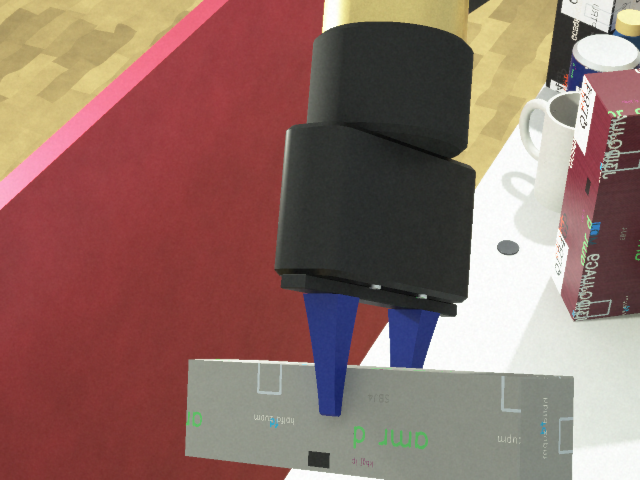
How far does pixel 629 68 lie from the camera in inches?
49.34

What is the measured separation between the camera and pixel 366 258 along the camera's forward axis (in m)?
0.542

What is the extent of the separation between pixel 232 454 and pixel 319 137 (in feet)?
0.499

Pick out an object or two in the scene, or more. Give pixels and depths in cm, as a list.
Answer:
- box (383, 421): 53.4 cm

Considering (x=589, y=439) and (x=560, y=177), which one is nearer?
(x=589, y=439)

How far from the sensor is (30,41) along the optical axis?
10.381 feet

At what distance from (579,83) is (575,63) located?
0.78 inches

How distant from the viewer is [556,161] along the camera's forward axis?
1.239m

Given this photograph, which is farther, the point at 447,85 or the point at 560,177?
the point at 560,177

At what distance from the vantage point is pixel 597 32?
53.34 inches

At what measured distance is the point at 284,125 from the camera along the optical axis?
1.393 m

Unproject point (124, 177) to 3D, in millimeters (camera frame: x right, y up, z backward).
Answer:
(-166, 53, -1108)

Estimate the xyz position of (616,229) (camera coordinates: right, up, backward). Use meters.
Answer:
(0.248, 0.009, -1.093)

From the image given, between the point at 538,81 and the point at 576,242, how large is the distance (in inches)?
78.20

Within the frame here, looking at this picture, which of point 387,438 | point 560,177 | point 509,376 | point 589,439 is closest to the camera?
point 509,376

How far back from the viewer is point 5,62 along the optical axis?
3092 millimetres

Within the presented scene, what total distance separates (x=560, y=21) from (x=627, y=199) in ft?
1.205

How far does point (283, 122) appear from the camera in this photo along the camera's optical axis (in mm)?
1388
